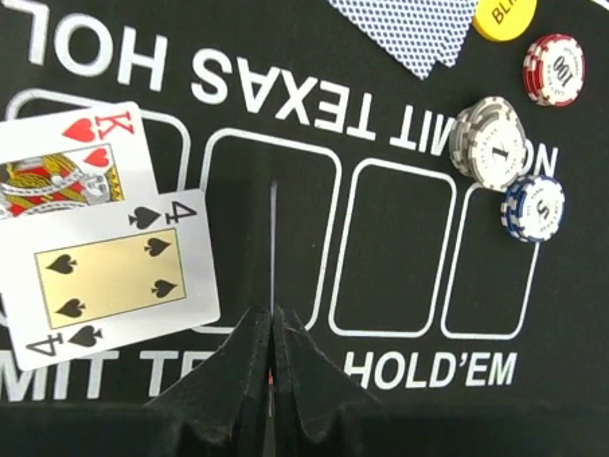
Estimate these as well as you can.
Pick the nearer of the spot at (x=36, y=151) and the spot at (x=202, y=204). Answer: the spot at (x=36, y=151)
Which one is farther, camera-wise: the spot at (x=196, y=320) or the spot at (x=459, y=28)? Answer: the spot at (x=459, y=28)
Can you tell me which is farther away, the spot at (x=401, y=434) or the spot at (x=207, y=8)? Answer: the spot at (x=207, y=8)
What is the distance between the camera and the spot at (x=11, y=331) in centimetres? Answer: roughly 20.3 cm
